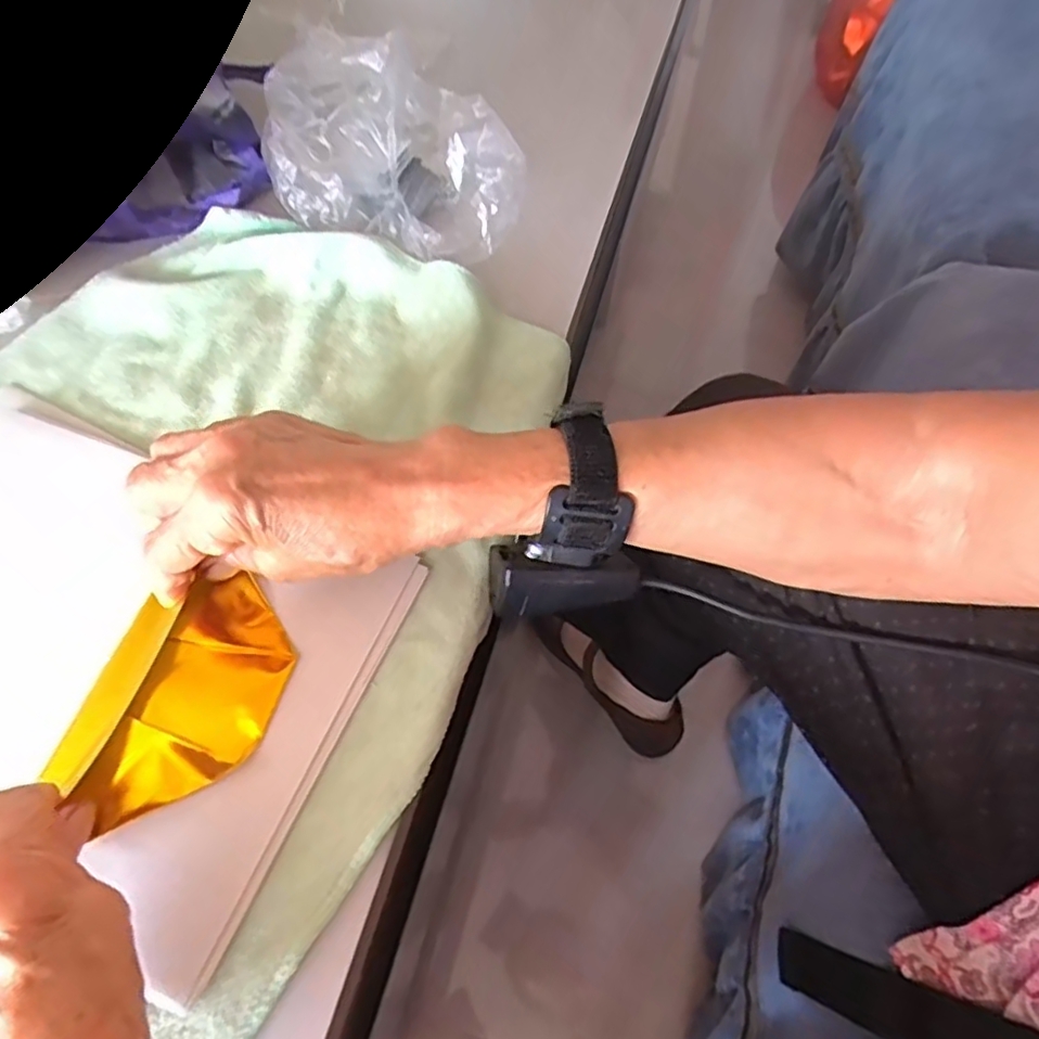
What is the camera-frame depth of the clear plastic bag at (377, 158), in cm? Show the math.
Opposite edges: (261, 149), (521, 149)
Physical size across the view ≈ 17.7 cm
Apparent size = 521 - 261 = 260 px
Focal length ≈ 670 px
Depth = focal length * physical size / apparent size = 670 * 17.7 / 260 = 45.6 cm
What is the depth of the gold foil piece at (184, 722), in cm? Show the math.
Opposite edges: (66, 799), (269, 601)
Physical size across the view ≈ 12.2 cm
Apparent size = sqrt((269 - 66)^2 + (799 - 601)^2) = 284 px
Depth = focal length * physical size / apparent size = 670 * 12.2 / 284 = 28.8 cm
